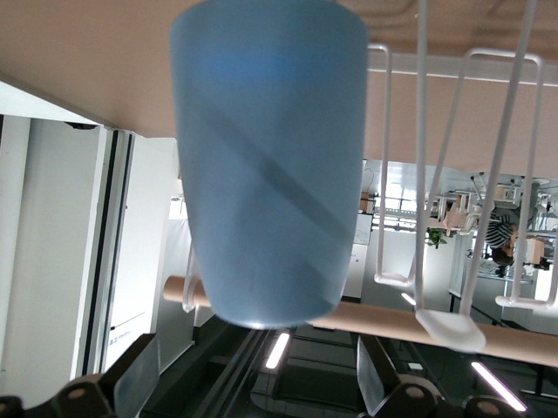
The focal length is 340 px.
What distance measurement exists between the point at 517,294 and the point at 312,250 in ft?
0.47

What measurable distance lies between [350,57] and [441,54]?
0.16m

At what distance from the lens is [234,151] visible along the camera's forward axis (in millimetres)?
103

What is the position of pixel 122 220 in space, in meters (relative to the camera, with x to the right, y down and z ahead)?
(-0.330, 0.017, 0.696)

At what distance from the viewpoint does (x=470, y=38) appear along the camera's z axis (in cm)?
20.1

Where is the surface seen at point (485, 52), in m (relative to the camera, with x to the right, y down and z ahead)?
(0.126, -0.099, 0.207)

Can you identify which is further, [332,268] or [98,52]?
[98,52]

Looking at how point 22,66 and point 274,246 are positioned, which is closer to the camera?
point 274,246

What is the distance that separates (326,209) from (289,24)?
0.180 feet

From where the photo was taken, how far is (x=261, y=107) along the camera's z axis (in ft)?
0.32

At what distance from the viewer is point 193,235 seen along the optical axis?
12.8 centimetres

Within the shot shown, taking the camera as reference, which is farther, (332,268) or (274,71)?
(332,268)

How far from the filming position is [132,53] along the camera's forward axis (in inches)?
11.25

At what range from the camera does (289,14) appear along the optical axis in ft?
0.31

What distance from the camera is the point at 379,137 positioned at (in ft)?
1.55

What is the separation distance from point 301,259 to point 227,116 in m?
0.05

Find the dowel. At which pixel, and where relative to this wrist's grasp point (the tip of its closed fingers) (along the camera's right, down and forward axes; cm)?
(514,345), offset (11.9, 0.0, -0.8)

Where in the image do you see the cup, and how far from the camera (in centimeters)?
(266, 165), 10.2 centimeters

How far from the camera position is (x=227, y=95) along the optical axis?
0.326ft
